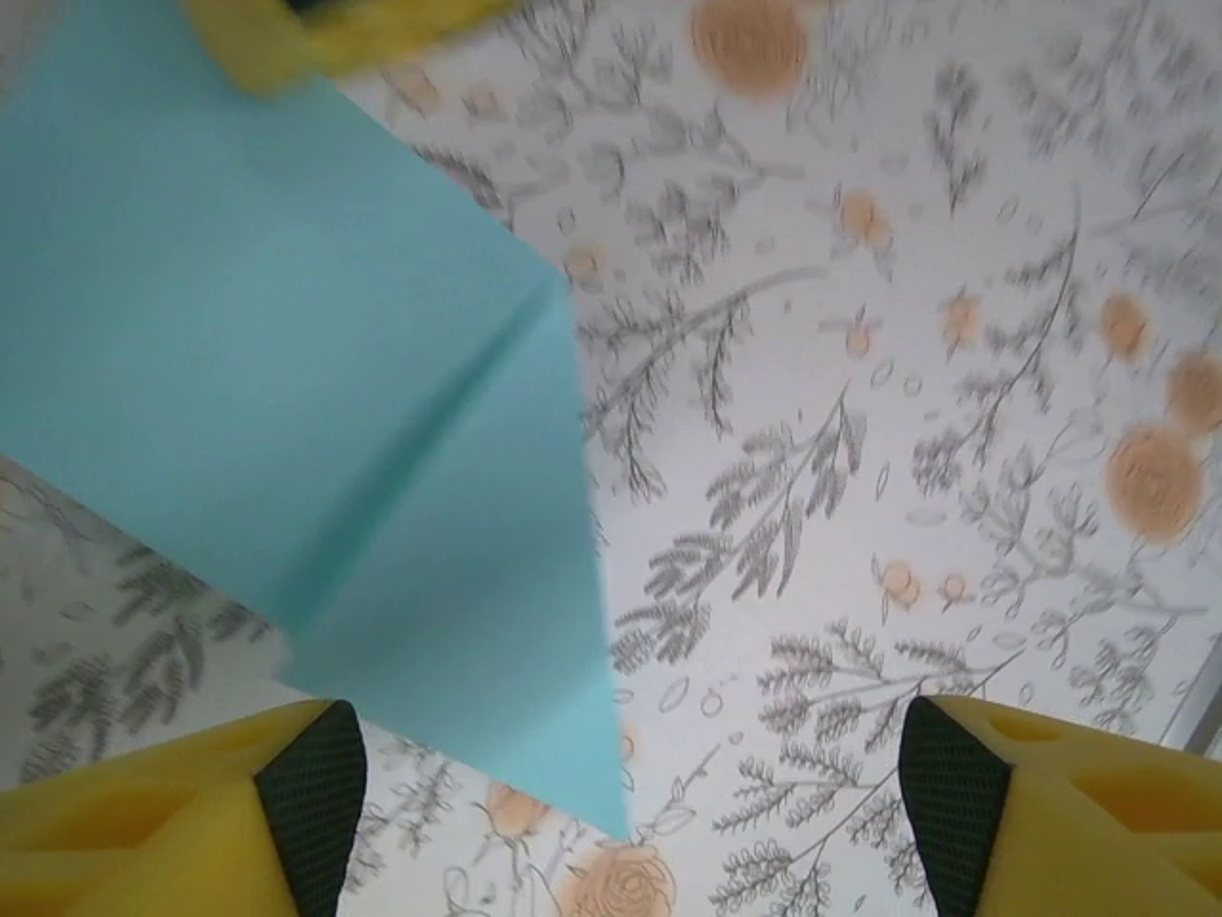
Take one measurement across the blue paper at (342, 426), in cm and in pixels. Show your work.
Real size ~ 8.9 cm
Edges: (214, 586), (502, 229)
Size in the image = sqrt((502 - 214)**2 + (586 - 229)**2) = 459 px
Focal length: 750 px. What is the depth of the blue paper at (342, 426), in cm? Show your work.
Distance from the camera = focal length * real size / size in the image = 750 * 8.9 / 459 = 14.5 cm
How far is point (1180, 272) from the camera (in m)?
0.268
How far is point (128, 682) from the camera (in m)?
0.174
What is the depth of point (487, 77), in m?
0.214
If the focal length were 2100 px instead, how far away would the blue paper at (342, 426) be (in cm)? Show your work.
Distance from the camera = focal length * real size / size in the image = 2100 * 8.9 / 459 = 40.7 cm
